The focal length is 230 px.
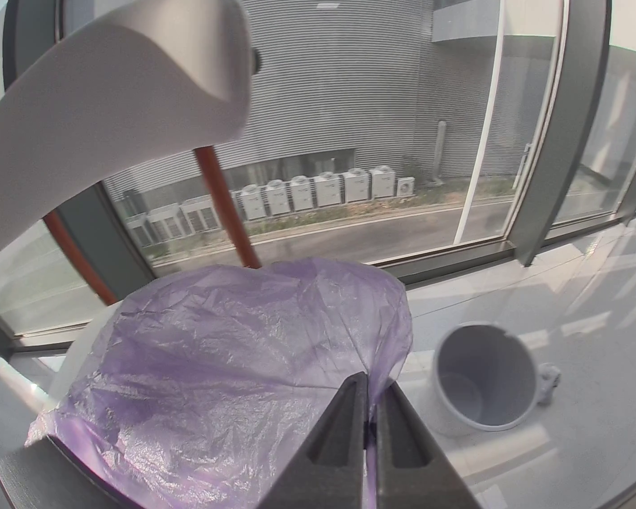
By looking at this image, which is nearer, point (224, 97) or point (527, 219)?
point (224, 97)

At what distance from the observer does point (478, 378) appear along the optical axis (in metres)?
0.460

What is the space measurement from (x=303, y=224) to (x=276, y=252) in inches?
4.97

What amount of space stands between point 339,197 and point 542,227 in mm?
781

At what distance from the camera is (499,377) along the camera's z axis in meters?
0.386

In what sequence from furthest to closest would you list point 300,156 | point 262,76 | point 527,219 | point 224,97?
point 527,219 > point 300,156 > point 262,76 > point 224,97

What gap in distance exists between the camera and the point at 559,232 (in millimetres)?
831

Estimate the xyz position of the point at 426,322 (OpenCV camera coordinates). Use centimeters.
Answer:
(34.2, 22.0, 67.6)

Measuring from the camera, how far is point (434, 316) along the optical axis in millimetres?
686

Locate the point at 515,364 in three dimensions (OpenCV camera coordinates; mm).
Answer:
(397, 233, 345)

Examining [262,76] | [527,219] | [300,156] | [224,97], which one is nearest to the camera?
[224,97]

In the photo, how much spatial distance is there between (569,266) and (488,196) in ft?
2.011

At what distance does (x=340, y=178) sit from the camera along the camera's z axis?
0.608 m

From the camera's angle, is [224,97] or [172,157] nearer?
[224,97]

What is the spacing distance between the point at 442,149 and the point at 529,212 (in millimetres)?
497

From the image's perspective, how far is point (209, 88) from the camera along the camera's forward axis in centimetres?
15.4

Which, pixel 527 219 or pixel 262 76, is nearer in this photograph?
pixel 262 76

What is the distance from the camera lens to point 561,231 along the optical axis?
0.835 metres

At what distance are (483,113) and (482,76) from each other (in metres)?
0.112

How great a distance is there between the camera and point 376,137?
544mm

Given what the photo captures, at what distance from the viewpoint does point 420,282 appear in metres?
0.800

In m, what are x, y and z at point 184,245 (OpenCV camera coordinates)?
(-0.387, -0.025, 0.650)

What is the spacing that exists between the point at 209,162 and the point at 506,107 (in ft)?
2.651
